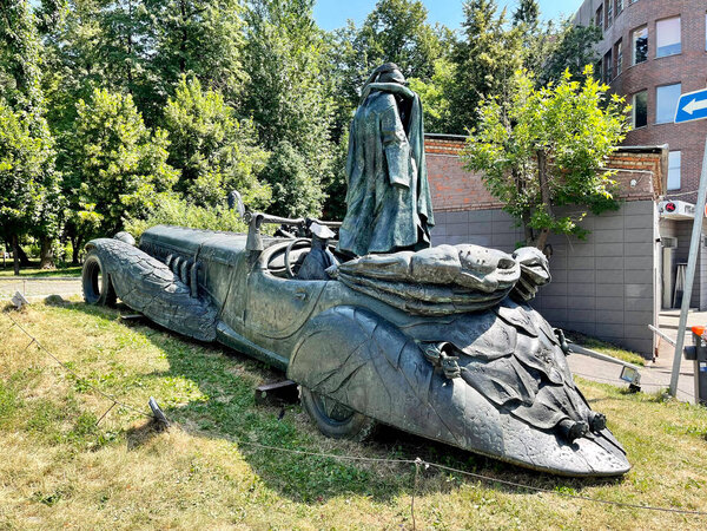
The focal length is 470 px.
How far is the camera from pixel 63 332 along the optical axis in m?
5.91

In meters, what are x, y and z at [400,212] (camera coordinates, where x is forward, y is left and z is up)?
(4.08, -0.41, 0.46)

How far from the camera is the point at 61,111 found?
20.1 meters

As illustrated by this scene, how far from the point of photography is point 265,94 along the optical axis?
20844 mm

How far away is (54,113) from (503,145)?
20168 millimetres

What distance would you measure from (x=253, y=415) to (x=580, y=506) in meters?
2.58

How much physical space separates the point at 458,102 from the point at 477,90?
0.94 meters

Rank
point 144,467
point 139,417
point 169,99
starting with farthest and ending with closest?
point 169,99 → point 139,417 → point 144,467

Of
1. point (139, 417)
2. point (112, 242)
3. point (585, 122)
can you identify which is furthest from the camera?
point (585, 122)

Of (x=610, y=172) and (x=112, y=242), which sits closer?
(x=112, y=242)

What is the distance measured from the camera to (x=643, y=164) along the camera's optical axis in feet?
28.6

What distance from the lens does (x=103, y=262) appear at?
6840 mm

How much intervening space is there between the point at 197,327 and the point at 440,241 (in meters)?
6.52

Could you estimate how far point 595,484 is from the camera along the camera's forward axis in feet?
9.82

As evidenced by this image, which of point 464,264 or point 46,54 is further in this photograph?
point 46,54

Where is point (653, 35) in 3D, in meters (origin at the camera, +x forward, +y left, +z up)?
(19.56, -12.59, 9.62)

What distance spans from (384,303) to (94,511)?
2.24 metres

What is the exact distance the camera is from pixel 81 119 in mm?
14828

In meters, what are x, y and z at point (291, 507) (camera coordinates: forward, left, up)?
(2.82, 0.37, -1.47)

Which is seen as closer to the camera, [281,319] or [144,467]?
[144,467]

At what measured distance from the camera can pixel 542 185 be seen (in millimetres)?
8766

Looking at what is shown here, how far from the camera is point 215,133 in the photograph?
55.3ft

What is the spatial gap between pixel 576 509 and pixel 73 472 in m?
3.24
